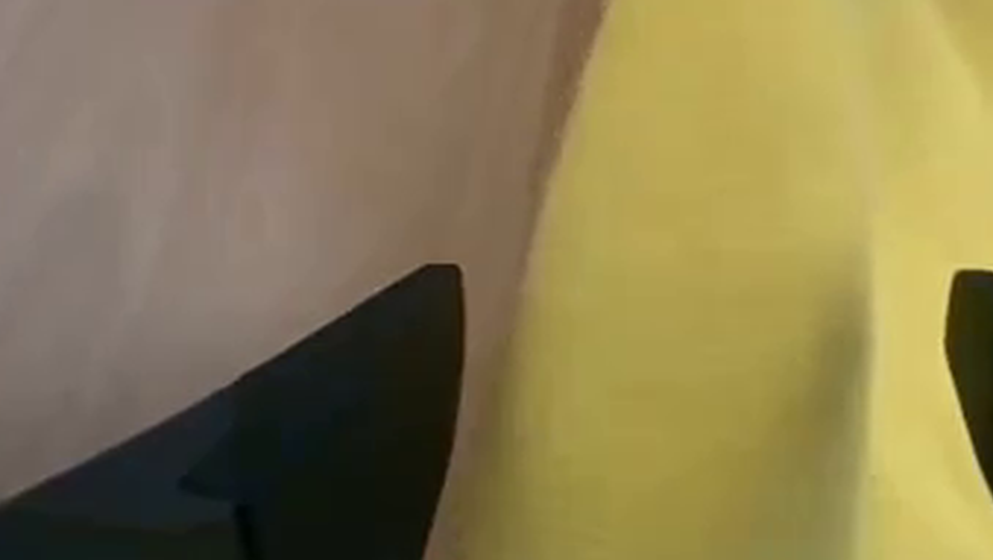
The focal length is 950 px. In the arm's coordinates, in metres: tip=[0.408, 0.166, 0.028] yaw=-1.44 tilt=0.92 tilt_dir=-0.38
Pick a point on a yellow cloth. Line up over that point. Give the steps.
Yellow cloth: pixel (886, 112)
Spot straight below the gripper: (670, 331)
Gap right in the picture ≈ 0.072 m
Gap up in the picture ≈ 0.057 m
Picture right, in the arm's axes = (cos(yaw), sin(yaw)) = (cos(-1.44), sin(-1.44)) = (0.130, -0.991)
Picture up, in the arm's axes = (-sin(yaw), cos(yaw)) = (0.991, 0.130)
Move = gap right * picture right + gap up * picture up = 0.072 * (0.130, -0.991) + 0.057 * (0.991, 0.130) = (0.066, -0.064) m
New position = tip + move = (0.408, 0.166) + (0.066, -0.064) = (0.474, 0.102) m
Distance to move = sqrt(0.066^2 + (-0.064)^2) = 0.092 m
Already lined up (within 0.02 m)? 0.092 >= 0.02, so no
